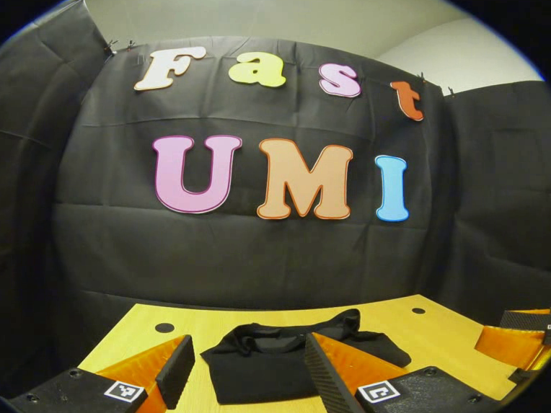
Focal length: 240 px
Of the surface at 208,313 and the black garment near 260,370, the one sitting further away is the surface at 208,313.
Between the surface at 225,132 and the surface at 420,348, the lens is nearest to the surface at 420,348.
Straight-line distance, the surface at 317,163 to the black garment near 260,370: 68 centimetres.
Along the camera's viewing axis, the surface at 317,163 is 75 centimetres out.
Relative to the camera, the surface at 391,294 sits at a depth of 78 centimetres.
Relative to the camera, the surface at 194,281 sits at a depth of 65 centimetres.
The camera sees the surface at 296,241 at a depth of 72 centimetres.
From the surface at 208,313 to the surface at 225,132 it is 64 centimetres.
